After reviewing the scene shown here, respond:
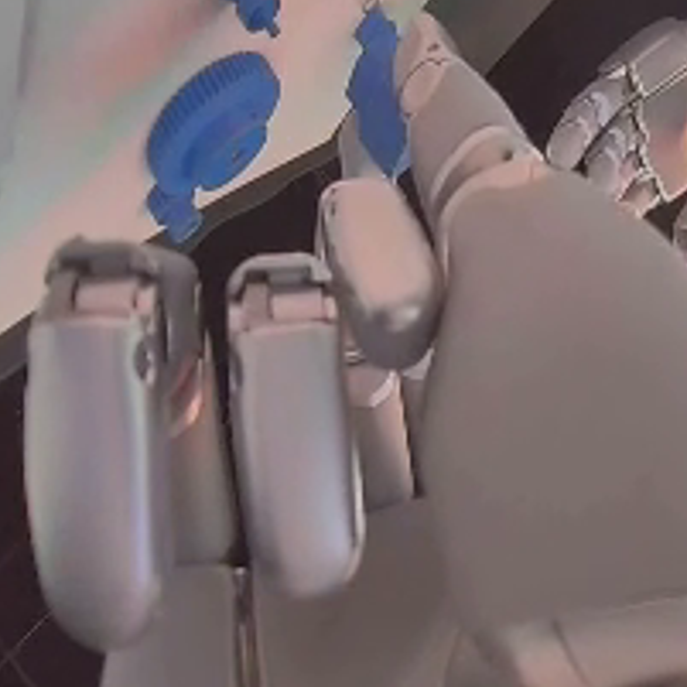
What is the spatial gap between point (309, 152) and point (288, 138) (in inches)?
2.21

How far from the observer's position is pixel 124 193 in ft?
0.611

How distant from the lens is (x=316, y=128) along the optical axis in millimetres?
310

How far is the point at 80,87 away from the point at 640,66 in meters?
0.262

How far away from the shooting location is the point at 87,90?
4.80 inches

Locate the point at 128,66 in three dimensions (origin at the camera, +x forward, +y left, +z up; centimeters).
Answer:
(12.8, 7.0, 6.2)

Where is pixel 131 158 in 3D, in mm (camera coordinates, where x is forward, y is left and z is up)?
(171, 86, 52)

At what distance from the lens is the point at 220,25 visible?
14.4 centimetres

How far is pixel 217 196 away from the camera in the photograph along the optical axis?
0.910ft

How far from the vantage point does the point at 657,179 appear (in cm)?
21.9

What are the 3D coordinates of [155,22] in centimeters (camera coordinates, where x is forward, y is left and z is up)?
(12.0, 6.0, 7.0)

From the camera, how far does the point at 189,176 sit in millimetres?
182

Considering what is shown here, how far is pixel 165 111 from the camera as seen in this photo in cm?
16.1

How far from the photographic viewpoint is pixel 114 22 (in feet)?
0.357

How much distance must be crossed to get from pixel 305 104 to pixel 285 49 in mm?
73
